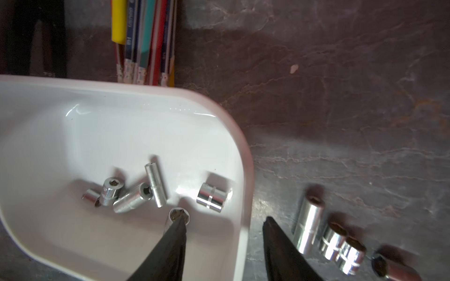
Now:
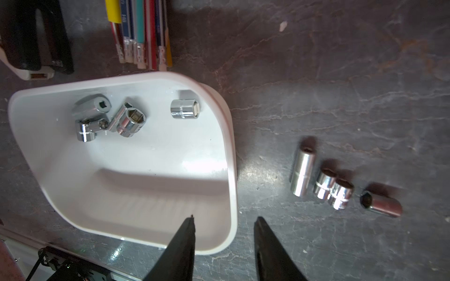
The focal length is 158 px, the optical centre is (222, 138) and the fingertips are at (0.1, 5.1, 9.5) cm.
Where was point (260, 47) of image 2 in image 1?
[269, 86]
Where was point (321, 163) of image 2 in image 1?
[329, 216]
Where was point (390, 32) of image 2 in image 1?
[403, 88]
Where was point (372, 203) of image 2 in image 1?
[387, 272]
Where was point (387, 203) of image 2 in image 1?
[405, 273]
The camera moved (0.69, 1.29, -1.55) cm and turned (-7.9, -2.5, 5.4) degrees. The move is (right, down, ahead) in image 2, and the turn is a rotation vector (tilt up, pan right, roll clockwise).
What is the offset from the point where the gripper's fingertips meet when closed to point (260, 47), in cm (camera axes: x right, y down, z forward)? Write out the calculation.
Match in image 1: (269, 86)
Lens distortion: small
Corrected for the turn = (269, 86) rotated by (7.9, 2.5, -5.4) degrees = (273, 55)
Shift in x = 273 - 260 = 13 px
Pixels from centre = 273 - 222 = 51 px
Depth = (focal length × move right - pixels from centre × move ahead) / shift = (158 × 0.69 - 51 × (-1.55)) / 13 = (109.02 - (-79.05)) / 13 = 188.07 / 13 = 14.5 cm
Right of the camera ≈ 3.5 cm
Down from the camera ≈ -7.8 cm
From the fingertips = (right, down, depth) - fingertips = (3.5, -7.8, 14.5) - (0.1, 5.1, 9.5) = (3.4, -12.9, 5.0) cm
Between the fingers? no
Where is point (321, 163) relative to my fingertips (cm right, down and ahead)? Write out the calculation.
Match in image 1: (329, 216)
Lens distortion: small, but non-square pixels can throw off triangulation
Estimated depth ≈ 16.6 cm
Right of the camera ≈ 10.5 cm
Down from the camera ≈ 2.5 cm
From the fingertips = (right, down, depth) - fingertips = (10.5, 2.5, 16.6) - (0.1, 5.1, 9.5) = (10.4, -2.6, 7.1) cm
Between the fingers? no
